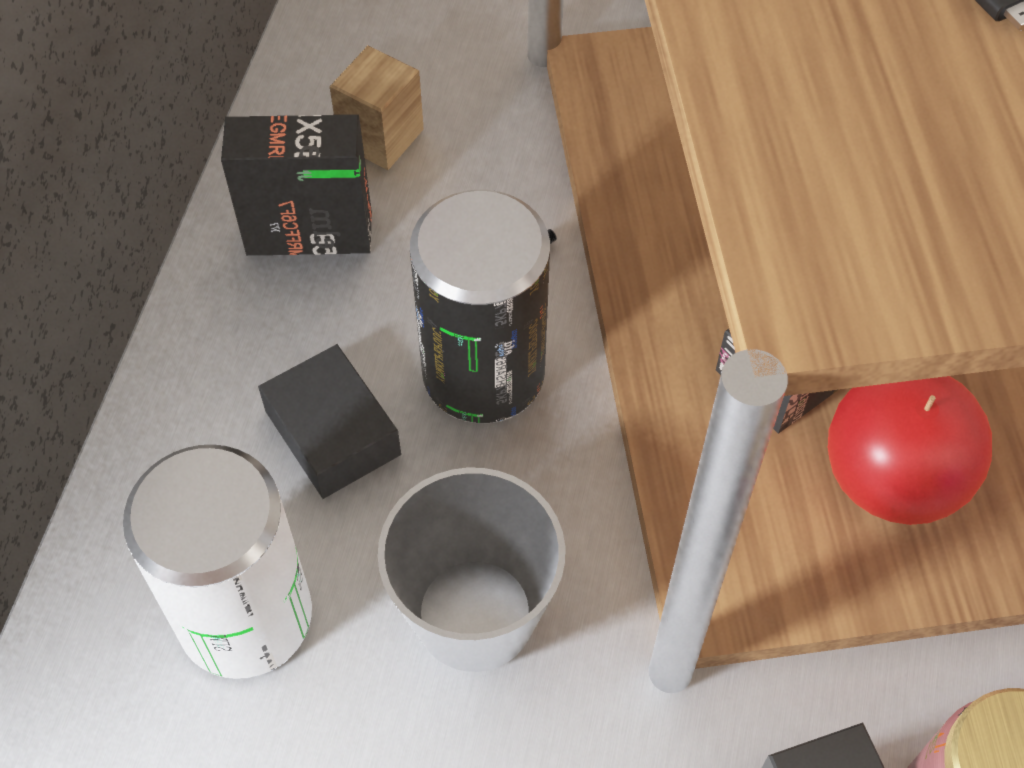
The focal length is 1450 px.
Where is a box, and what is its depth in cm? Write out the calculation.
Location: (330, 420)
Edges: (296, 366), (366, 474)
Apparent size = √((366 - 296)² + (474 - 366)²) = 129 px
Real size ≈ 6.7 cm
Depth = focal length · real size / apparent size = 1450 · 6.7 / 129 = 75.3 cm
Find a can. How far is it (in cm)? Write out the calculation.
Location: (481, 304)
Edges: (415, 307), (547, 307)
Apparent size = 547 - 415 = 132 px
Real size ≈ 6.4 cm
Depth = focal length · real size / apparent size = 1450 · 6.4 / 132 = 70.3 cm
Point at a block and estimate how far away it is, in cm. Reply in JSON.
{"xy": [381, 103], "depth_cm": 81.1}
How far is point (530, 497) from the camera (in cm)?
66.4
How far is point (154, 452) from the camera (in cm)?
75.9
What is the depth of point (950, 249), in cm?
48.5
